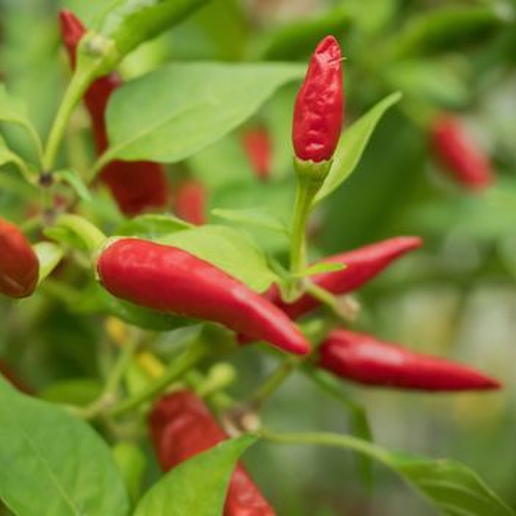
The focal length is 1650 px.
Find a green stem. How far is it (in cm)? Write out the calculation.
Position in the image: (65, 114)
Endpoints: (43, 170), (84, 68)
Apparent span = sqrt((84 - 43)**2 + (170 - 68)**2) = 110 px
Real span ~ 2.3 cm
Distance from the camera = focal length * real span / apparent span = 1650 * 2.3 / 110 = 34.5 cm
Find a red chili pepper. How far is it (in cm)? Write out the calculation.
Position in the image: (193, 291)
Endpoints: (102, 254), (307, 341)
Apparent span = sqrt((307 - 102)**2 + (341 - 254)**2) = 223 px
Real span ~ 4.2 cm
Distance from the camera = focal length * real span / apparent span = 1650 * 4.2 / 223 = 31.1 cm
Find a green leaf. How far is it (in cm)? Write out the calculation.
Position in the image: (187, 108)
Endpoints: (109, 136), (302, 67)
Apparent span = sqrt((302 - 109)**2 + (136 - 67)**2) = 205 px
Real span ~ 4.5 cm
Distance from the camera = focal length * real span / apparent span = 1650 * 4.5 / 205 = 36.2 cm
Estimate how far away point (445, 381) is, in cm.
36.0
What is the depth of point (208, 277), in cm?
30.8
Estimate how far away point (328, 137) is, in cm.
31.9
